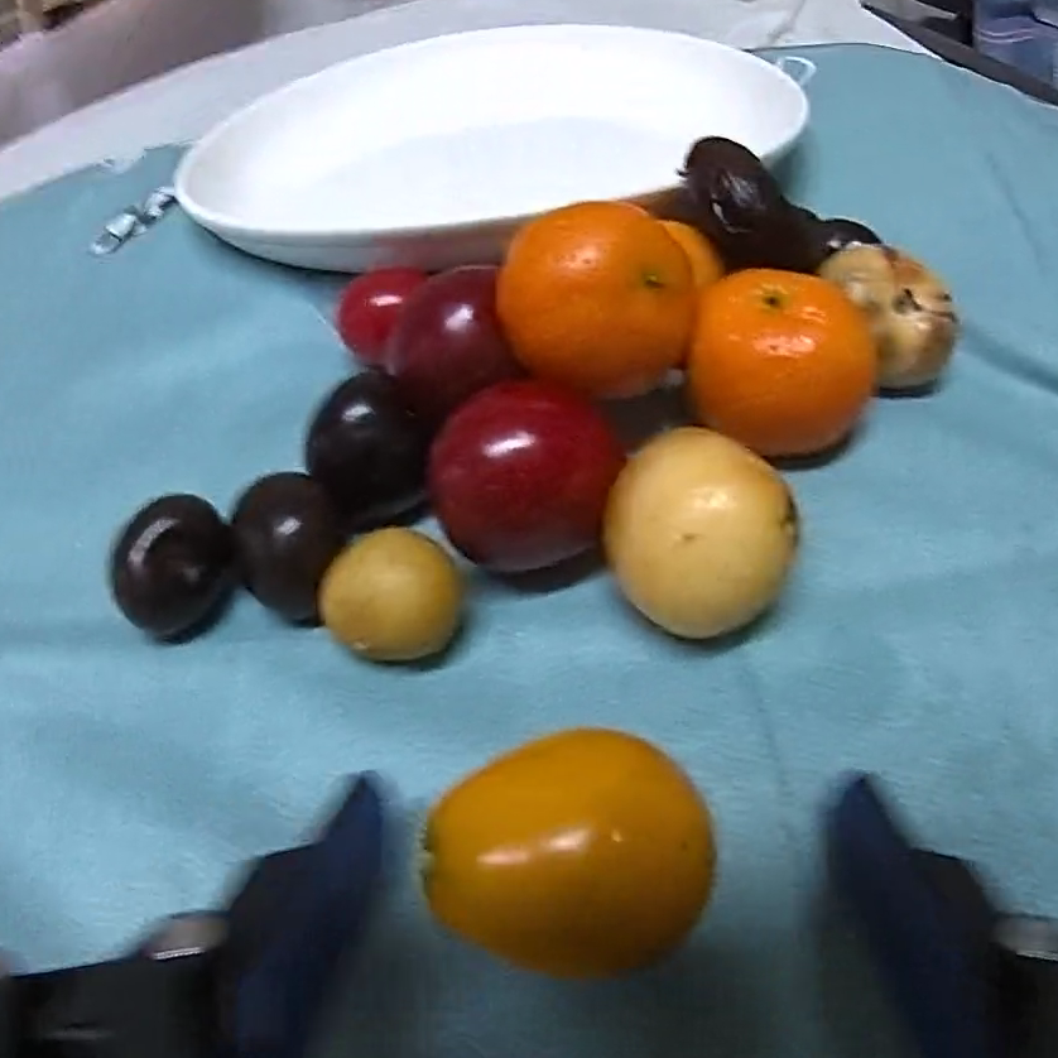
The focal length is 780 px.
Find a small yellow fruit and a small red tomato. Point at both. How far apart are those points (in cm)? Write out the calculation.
Small yellow fruit: pixel (394, 585), depth ≈ 13.6 cm
Small red tomato: pixel (373, 301), depth ≈ 19.1 cm
Gap across the image ≈ 7.9 cm
Depth gap = 19.1 - 13.6 = 5.5 cm
Straight-line distance = √(gap across the image² + depth gap²) = √(7.9² + 5.5²) = 9.6 cm
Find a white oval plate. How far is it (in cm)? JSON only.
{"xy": [416, 152], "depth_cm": 29.2}
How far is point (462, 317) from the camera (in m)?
0.162
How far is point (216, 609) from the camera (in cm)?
15.7
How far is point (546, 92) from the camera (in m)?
0.325
